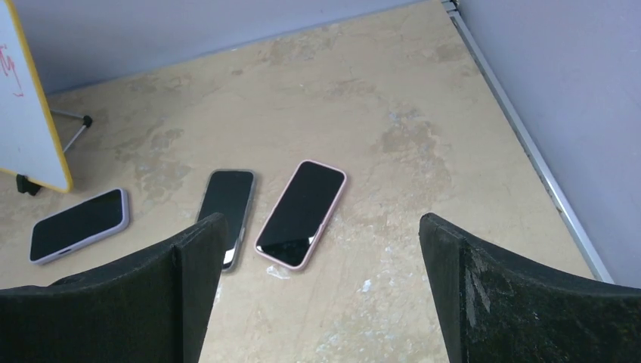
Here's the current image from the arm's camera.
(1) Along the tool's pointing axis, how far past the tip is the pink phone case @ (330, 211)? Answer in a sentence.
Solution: Along the tool axis, the pink phone case @ (330, 211) sits beyond the tool tip by 16.5 centimetres.
